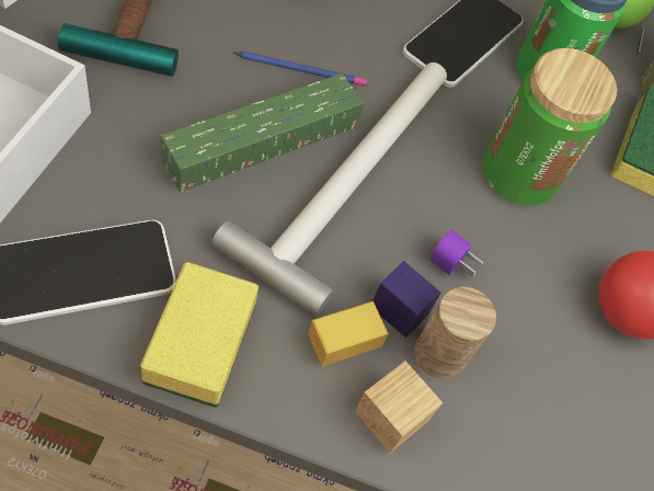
Prompt: What is the distance between the camera and the plug at (454,254)? Measure in inches.
Response: 29.8 inches

Prompt: Which object has the greater depth, the spot at pixel (327,320) or the hammer at (123,37)?
Response: The hammer at (123,37)

Prompt: How far does the camera sit from the spot at pixel (630,149)? Measure in inches.
Response: 33.4 inches

Prompt: How far off is the cylinder at (455,332) from whoever took this picture? Measure in inches.
Response: 26.0 inches

Prompt: closest to cam between the spot at pixel (386,335) and the spot at pixel (589,47)?
Response: The spot at pixel (386,335)

Prompt: Range to the jar at (549,125)? Measure in inches.
Response: 28.8 inches

Prompt: Estimate the camera's range to the spot at pixel (512,392). Measure in inches.
Response: 28.9 inches

